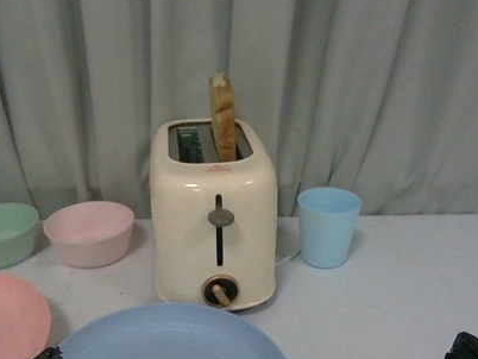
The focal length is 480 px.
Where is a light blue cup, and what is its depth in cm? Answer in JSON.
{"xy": [324, 220], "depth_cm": 55.9}
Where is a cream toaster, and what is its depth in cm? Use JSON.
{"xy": [213, 206], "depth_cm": 44.8}
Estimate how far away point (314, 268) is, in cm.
60.2
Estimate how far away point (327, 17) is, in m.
0.562
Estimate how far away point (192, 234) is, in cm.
46.4
